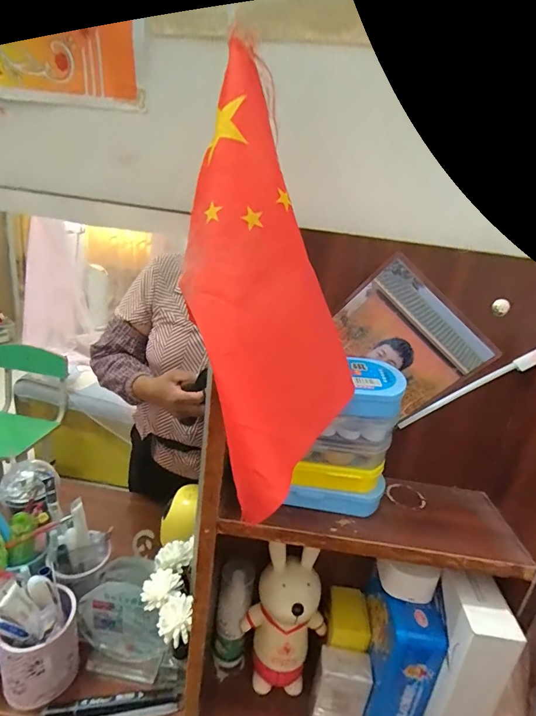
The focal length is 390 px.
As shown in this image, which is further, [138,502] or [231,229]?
[138,502]

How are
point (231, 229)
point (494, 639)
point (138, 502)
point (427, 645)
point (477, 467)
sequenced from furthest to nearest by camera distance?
point (138, 502)
point (477, 467)
point (427, 645)
point (494, 639)
point (231, 229)

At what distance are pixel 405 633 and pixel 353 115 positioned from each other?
51.0cm

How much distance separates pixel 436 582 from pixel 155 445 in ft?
2.18

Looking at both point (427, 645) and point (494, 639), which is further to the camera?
point (427, 645)

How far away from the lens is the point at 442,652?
36.5 centimetres

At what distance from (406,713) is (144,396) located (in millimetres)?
585

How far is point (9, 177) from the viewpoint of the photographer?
34.1 cm

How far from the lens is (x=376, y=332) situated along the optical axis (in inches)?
14.31

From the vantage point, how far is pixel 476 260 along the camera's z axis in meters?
0.35

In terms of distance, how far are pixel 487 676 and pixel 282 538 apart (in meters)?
0.21

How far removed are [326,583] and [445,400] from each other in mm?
277

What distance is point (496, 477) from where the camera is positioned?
0.40 metres

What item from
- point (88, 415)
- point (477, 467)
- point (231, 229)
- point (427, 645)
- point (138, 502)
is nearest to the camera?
point (231, 229)

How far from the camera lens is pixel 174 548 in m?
0.51

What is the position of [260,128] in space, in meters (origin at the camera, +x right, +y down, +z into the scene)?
(-0.006, -0.164, 0.279)

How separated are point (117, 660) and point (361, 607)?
329 millimetres

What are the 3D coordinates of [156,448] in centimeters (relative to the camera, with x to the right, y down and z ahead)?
(-25.6, 20.8, 89.5)

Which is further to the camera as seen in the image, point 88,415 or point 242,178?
point 88,415

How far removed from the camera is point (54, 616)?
17.70 inches

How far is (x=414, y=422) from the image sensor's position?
39.5 cm

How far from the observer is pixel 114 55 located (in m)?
0.41

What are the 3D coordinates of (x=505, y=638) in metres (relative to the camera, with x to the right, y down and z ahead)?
(0.193, 0.228, 0.316)
